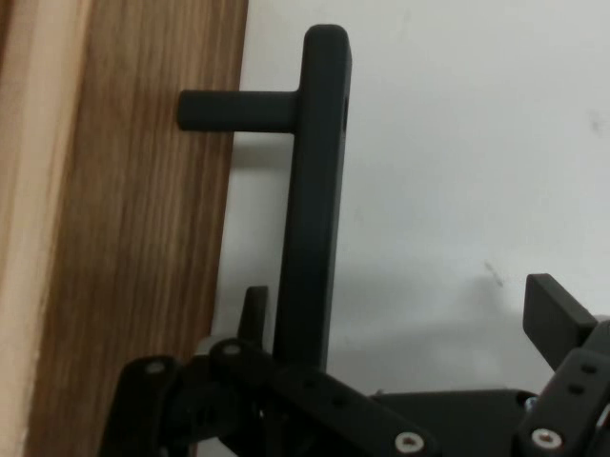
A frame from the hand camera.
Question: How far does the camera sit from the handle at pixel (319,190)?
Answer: The handle at pixel (319,190) is at a depth of 19.0 cm.

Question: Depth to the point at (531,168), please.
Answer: The z-distance from the camera to the point at (531,168) is 22.7 cm.

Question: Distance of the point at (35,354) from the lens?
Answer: The z-distance from the camera to the point at (35,354) is 13.7 cm.

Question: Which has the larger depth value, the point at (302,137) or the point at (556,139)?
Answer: For the point at (302,137) versus the point at (556,139), the deeper object is the point at (556,139).

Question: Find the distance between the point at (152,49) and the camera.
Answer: Judging by eye, the point at (152,49) is 18.0 cm from the camera.

